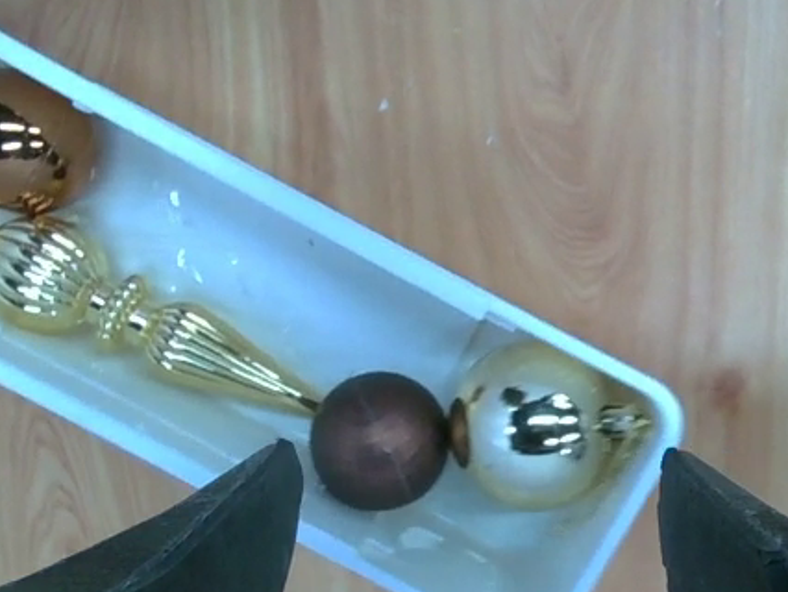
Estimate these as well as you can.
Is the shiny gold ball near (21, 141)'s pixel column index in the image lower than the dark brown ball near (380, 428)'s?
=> yes
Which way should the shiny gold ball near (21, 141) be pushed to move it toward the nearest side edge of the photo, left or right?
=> left
